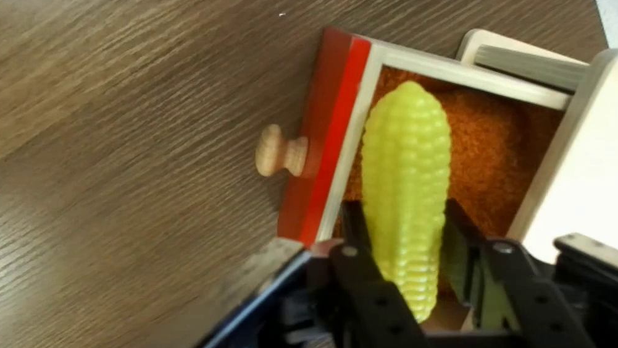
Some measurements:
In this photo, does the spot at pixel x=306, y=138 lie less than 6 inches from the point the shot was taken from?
No.

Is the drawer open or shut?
open

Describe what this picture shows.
A black gripper holds a yellow toy corn cob over an open drawer with a red front and a wooden knob, on a brown wood-grain surface.

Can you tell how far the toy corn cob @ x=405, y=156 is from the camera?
About 5.6 inches.

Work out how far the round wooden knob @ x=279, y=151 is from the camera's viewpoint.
About 9.0 inches.

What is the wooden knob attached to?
the red drawer front

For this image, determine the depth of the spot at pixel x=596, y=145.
About 6.0 inches.

